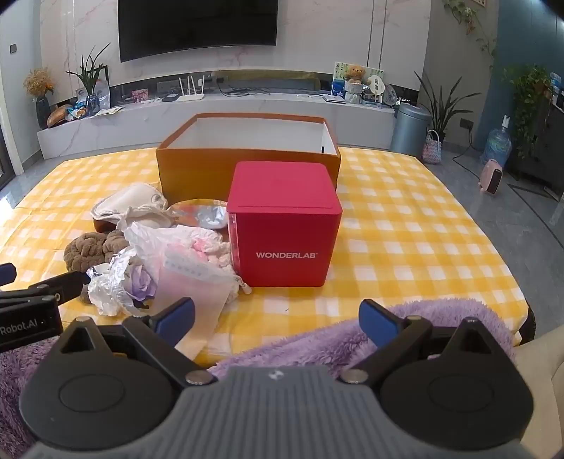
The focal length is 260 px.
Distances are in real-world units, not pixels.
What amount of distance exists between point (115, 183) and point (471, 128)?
8.972ft

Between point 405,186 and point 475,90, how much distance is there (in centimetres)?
216.1

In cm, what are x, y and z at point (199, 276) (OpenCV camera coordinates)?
(-8.1, 4.0, 26.1)

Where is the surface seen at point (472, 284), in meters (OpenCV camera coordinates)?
(0.314, 0.076, 0.341)

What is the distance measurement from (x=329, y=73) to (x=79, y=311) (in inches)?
80.05

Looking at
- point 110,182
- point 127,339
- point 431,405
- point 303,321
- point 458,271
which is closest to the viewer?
point 431,405

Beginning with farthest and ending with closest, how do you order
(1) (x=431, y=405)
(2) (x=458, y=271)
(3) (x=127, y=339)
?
1. (2) (x=458, y=271)
2. (3) (x=127, y=339)
3. (1) (x=431, y=405)

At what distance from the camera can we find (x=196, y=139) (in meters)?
0.55

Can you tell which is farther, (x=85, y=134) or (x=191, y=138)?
(x=85, y=134)

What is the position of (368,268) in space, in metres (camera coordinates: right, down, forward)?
(0.129, 0.043, 0.367)

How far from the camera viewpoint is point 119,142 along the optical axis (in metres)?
1.71

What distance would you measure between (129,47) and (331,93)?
1604 millimetres

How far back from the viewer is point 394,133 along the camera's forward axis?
162.7 centimetres

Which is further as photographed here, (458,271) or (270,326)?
(458,271)

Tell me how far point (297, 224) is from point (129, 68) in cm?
220.5

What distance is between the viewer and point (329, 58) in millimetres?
1588

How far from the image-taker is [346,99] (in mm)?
1692

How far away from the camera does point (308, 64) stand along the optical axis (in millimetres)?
1628

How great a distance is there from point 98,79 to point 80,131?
0.47m

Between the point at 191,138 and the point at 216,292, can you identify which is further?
the point at 191,138

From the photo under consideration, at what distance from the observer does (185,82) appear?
5.392 feet

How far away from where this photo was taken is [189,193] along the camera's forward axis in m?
0.42

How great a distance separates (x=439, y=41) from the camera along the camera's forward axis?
4.495 feet
